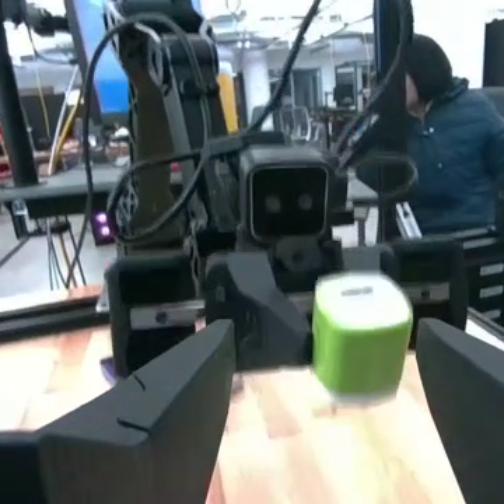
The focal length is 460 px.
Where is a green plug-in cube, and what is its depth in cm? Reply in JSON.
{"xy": [363, 305], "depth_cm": 13.1}
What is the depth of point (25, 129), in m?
0.944
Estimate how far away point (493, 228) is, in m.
0.792
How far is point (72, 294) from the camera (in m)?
0.690
